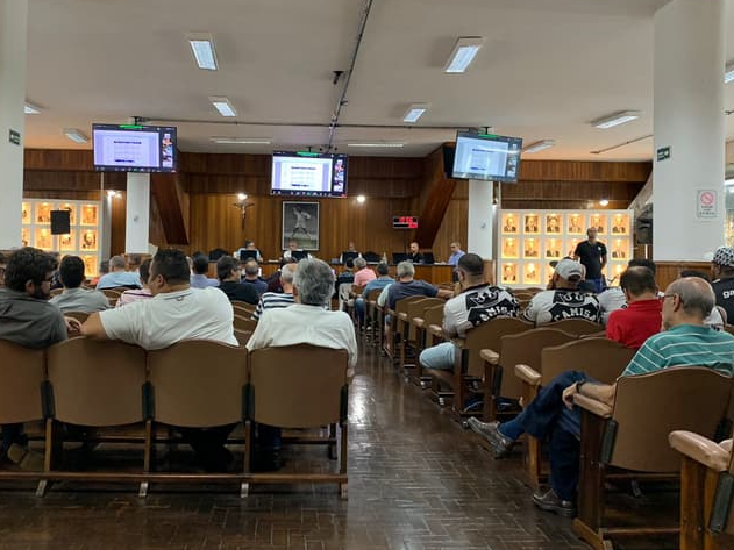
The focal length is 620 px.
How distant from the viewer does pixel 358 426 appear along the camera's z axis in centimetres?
489

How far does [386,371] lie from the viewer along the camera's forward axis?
282 inches

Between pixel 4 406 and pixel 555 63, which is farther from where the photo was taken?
pixel 555 63

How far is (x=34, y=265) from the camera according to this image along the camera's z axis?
10.7ft

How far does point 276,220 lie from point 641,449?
1629 cm

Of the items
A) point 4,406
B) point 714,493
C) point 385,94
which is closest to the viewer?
point 714,493

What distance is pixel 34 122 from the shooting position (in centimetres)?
1260

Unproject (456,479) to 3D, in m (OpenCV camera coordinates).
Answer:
(0.52, 1.20, 3.78)

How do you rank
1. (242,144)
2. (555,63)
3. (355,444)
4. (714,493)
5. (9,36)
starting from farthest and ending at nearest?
1. (242,144)
2. (555,63)
3. (9,36)
4. (355,444)
5. (714,493)

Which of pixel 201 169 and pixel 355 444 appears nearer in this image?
pixel 355 444

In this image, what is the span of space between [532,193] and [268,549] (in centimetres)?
1632

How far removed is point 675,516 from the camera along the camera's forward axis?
338 centimetres

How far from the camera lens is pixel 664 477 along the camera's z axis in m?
3.68

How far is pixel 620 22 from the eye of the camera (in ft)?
24.0

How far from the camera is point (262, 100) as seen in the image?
10997 mm

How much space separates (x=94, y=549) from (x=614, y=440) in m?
2.31

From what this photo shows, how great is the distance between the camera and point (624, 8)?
6895 millimetres

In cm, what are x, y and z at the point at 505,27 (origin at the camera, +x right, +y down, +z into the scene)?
(164, -296, 742)

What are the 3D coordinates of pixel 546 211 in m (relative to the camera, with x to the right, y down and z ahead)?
(4.99, -1.81, 17.78)

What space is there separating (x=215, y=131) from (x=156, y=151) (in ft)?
12.4

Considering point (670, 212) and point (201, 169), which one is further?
point (201, 169)

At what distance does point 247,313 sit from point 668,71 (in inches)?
200

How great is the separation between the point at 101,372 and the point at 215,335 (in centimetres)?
64
